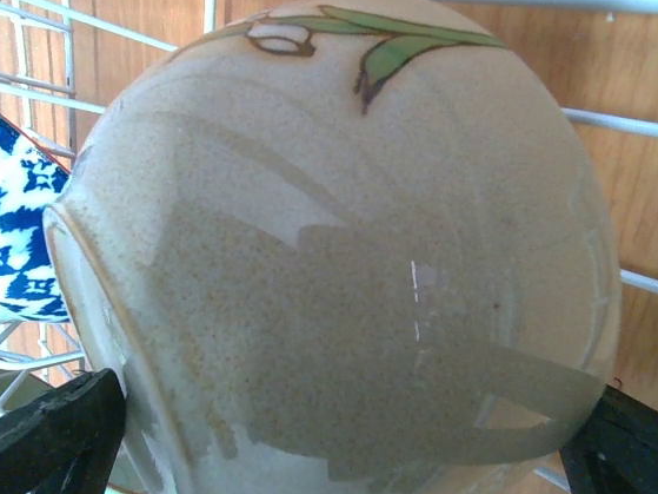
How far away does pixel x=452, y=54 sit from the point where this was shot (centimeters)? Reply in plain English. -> The z-distance from the camera to pixel x=452, y=54 is 7.3 cm.
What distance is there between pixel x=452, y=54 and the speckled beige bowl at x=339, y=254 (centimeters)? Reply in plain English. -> A straight line from pixel x=452, y=54 to the speckled beige bowl at x=339, y=254 would be 3.8 cm long.
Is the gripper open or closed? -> Open, around the bowl
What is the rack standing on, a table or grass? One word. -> Table
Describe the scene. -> A glossy, speckled beige bowl with a green leaf design fills most of the view, between the dark gripper fingers. Around it is a white wire rack over a wooden surface. A blue and white patterned dish is partly visible at the left.
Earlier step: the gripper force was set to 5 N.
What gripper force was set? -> 5 N
